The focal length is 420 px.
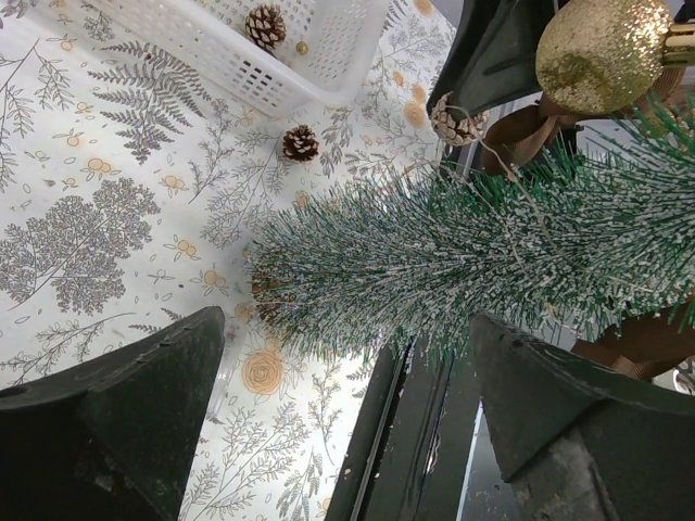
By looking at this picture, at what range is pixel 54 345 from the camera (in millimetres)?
307

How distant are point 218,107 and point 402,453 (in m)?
0.41

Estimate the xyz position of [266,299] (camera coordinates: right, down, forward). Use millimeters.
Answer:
(-75, 31, 386)

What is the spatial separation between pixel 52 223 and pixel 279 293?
0.602 ft

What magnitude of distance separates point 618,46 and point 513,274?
3.45 inches

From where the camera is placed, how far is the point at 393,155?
0.55m

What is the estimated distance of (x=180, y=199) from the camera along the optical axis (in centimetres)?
38.3

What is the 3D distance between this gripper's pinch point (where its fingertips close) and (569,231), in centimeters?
8.8

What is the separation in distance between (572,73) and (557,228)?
0.05m

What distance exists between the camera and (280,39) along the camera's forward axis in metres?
0.45

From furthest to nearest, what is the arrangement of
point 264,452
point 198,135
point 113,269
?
point 198,135
point 264,452
point 113,269

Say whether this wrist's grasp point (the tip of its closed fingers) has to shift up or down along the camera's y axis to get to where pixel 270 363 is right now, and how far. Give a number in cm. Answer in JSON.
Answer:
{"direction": "down", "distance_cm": 7.2}

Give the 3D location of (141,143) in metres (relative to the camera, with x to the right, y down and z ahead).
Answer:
(-0.185, -0.108, 0.375)

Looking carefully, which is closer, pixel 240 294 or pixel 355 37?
pixel 240 294

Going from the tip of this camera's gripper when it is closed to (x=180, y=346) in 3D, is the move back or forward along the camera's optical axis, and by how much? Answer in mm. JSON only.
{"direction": "back", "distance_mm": 37}

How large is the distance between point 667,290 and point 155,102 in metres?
0.41

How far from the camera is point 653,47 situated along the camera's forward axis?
12.0 cm

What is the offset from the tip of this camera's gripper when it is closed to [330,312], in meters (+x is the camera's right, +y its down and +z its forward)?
(-0.010, 0.012, 0.129)

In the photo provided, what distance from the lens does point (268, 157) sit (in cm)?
44.5

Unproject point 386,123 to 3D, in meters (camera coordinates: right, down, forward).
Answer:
(0.049, -0.186, 0.556)

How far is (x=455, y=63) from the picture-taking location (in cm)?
31.3

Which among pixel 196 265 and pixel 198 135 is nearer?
pixel 196 265

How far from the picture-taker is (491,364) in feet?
0.41

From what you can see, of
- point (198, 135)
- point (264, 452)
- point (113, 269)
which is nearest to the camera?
point (113, 269)

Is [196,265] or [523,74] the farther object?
[196,265]

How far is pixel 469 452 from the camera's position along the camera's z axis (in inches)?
19.65

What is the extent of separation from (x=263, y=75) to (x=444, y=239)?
10.32 inches
